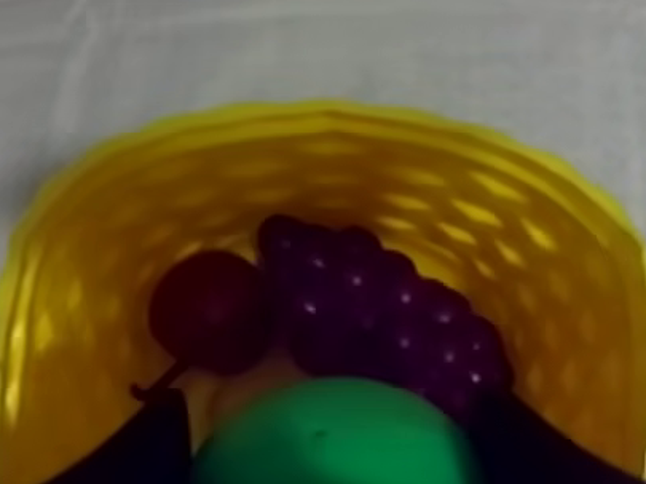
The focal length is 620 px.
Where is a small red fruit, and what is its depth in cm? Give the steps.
Pixel: (206, 310)
Endpoints: (201, 253), (215, 373)
Size in pixels = sqrt((215 - 201)^2 + (373 - 253)^2) = 121 px
True size: about 4.9 cm
Depth = focal length * true size / size in pixels = 620 * 4.9 / 121 = 25.1 cm
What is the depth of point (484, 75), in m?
0.29
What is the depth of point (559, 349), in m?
0.20
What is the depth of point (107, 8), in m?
0.32
